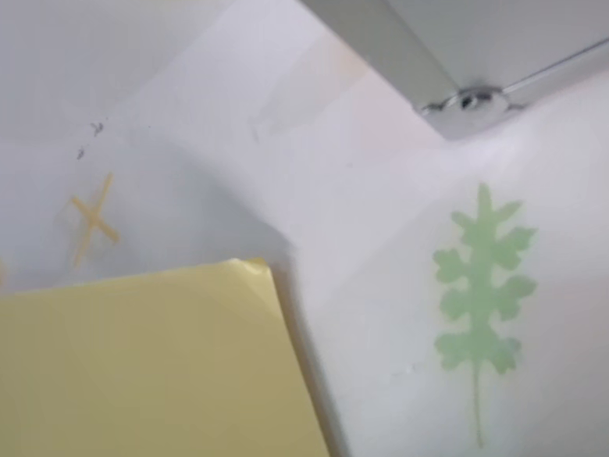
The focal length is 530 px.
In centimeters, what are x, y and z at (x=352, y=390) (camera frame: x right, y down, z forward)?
(1.2, 3.5, 11.9)

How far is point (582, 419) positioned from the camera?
87mm

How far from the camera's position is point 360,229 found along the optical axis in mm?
126

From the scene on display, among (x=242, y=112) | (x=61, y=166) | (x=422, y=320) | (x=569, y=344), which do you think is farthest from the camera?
(x=61, y=166)

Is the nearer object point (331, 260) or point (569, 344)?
point (569, 344)

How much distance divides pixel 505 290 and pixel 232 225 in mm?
81

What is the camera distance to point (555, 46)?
0.296ft

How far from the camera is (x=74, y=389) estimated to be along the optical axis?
0.11 meters

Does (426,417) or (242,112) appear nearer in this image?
(426,417)

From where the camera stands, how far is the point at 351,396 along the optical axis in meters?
0.12

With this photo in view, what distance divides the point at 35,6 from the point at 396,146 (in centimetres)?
19.5

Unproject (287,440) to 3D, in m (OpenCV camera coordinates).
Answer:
(-0.003, 0.046, 0.119)

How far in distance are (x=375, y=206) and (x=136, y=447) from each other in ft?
0.23

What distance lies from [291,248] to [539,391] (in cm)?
7.1

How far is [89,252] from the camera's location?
0.20 m

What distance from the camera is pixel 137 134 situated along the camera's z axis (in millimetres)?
191

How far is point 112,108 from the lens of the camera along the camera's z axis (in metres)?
0.20

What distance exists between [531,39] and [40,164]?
0.20 m

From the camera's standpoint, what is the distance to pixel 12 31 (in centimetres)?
26.3

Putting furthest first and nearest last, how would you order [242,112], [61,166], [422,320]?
[61,166], [242,112], [422,320]

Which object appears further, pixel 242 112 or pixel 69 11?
pixel 69 11

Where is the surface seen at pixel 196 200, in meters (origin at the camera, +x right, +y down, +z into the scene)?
(-0.030, -0.007, 0.166)

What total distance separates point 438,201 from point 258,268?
0.05 m
